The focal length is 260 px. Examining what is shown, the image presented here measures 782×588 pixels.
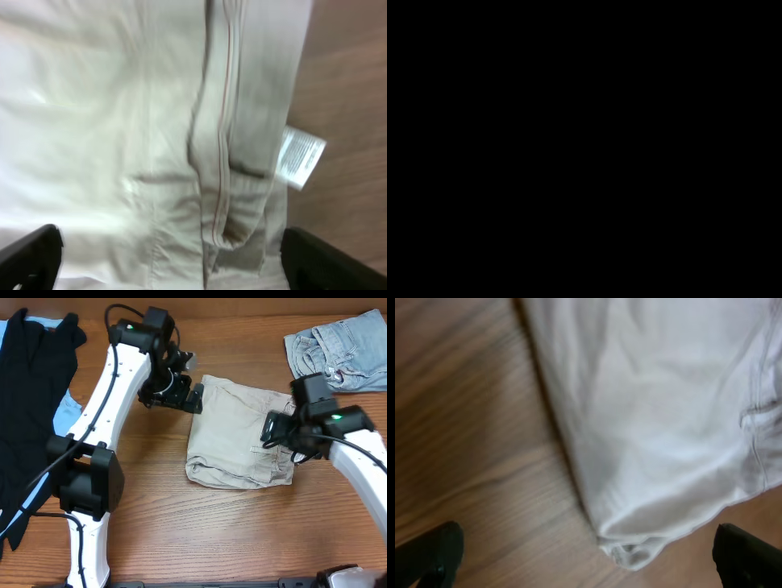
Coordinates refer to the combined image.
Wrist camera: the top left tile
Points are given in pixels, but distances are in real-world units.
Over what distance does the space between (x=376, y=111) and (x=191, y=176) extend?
0.142 m

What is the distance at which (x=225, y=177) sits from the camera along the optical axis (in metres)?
0.204

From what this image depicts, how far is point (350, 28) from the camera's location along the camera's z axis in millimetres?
194

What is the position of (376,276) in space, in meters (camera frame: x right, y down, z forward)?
(0.041, 0.030, 0.063)

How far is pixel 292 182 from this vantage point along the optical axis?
8.44 inches

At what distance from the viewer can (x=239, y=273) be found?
222mm

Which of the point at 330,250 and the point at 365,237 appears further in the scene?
the point at 365,237

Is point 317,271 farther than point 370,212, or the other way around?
point 370,212

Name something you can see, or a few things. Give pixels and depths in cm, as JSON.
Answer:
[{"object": "small white label", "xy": [302, 156], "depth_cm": 21.1}]

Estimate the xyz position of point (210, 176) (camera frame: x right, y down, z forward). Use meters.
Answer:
(0.013, 0.025, 0.205)

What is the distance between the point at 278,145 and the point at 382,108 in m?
0.076

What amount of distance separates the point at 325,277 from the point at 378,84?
176 mm

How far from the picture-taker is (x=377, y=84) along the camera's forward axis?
0.647 ft

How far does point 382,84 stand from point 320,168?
2.87 inches

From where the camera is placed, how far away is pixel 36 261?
7.4 cm

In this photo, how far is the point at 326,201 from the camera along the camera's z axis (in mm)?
214

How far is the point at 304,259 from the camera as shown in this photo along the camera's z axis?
83 mm
